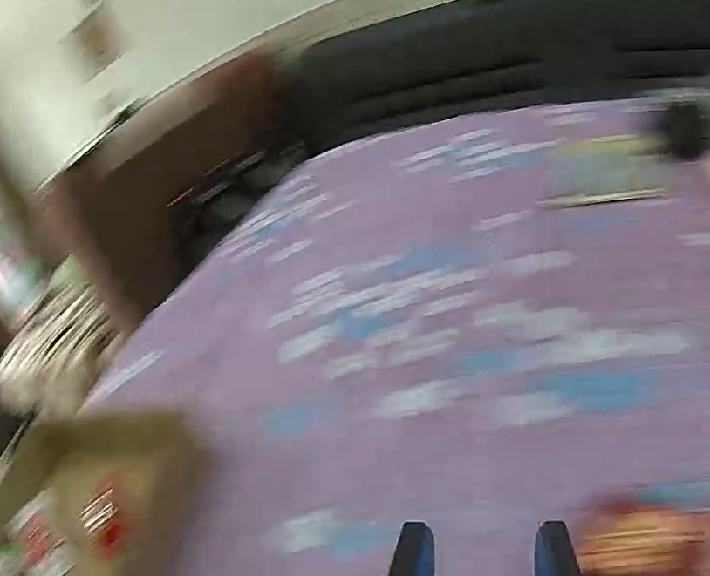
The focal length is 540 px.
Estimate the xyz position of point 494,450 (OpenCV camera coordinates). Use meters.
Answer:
(0.065, 0.076, 0.237)

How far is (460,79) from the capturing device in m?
1.38

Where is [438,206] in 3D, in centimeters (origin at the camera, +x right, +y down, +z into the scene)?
(7.2, -7.4, 47.4)

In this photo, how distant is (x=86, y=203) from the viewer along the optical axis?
1.26 m

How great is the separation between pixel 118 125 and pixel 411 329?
140.2 cm

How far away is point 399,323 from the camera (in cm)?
35.1

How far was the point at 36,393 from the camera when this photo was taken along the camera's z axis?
2025 millimetres

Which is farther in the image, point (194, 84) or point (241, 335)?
point (194, 84)

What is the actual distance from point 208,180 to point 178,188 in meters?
0.09

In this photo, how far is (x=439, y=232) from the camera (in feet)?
1.42

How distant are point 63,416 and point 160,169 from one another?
1.18 meters

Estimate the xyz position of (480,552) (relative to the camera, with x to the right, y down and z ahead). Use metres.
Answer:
(0.049, 0.109, 0.198)

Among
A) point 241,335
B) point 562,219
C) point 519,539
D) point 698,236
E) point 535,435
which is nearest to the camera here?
point 519,539

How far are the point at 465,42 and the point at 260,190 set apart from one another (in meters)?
0.69

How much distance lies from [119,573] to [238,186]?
135.7 cm

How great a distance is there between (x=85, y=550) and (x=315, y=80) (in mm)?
1545

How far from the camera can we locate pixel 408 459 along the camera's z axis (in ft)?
0.84

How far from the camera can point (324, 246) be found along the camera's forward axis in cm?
50.2

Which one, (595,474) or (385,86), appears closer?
(595,474)

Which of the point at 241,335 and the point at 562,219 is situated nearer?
the point at 562,219

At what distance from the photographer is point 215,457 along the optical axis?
0.33 metres

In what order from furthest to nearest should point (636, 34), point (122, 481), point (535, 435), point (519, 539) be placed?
1. point (636, 34)
2. point (122, 481)
3. point (535, 435)
4. point (519, 539)

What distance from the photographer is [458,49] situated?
134.5 centimetres
